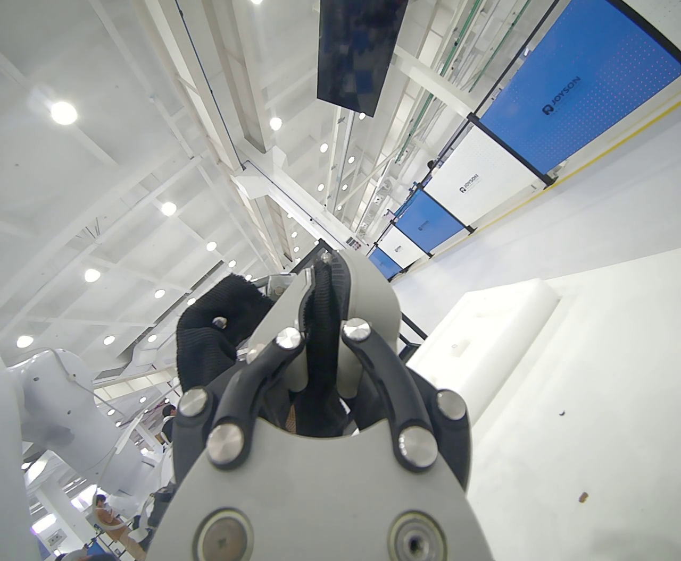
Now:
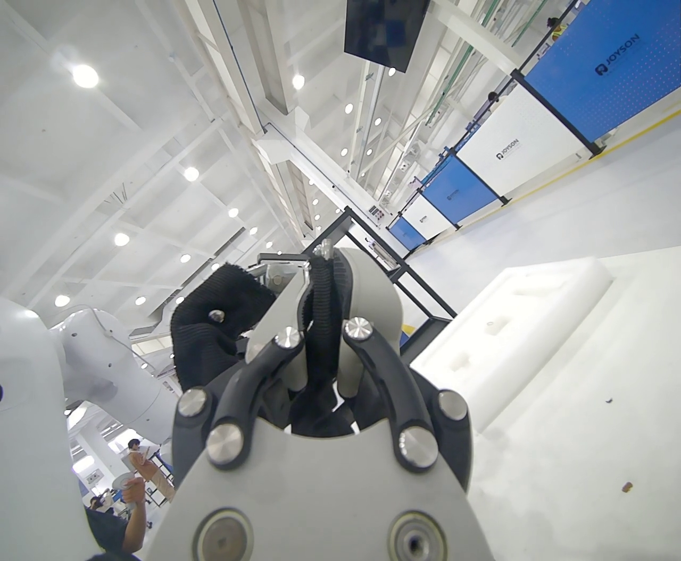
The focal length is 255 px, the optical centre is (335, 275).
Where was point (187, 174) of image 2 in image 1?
[164, 209]
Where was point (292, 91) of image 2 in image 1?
[269, 131]
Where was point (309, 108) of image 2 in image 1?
[286, 147]
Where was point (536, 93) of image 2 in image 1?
[490, 133]
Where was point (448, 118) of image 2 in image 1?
[415, 156]
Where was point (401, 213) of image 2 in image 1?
[377, 244]
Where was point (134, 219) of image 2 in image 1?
[107, 254]
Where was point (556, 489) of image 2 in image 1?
[518, 504]
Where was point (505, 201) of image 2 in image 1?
[471, 230]
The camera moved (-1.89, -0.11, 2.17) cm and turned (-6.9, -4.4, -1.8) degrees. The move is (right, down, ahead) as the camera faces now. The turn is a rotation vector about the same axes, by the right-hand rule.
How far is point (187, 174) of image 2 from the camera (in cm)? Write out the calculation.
In image 1: (164, 209)
Lens distortion: small
Without the rotation = (164, 209) rotated by (6.9, 4.4, 1.8) degrees = (188, 174)
Parallax in x = 188 - 187 = 1 px, too small to triangulate
Depth by eye ≈ 311.6 cm
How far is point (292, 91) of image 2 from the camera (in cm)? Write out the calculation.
In image 1: (269, 131)
Lens distortion: too large to triangulate
Depth by eye ≈ 300.8 cm
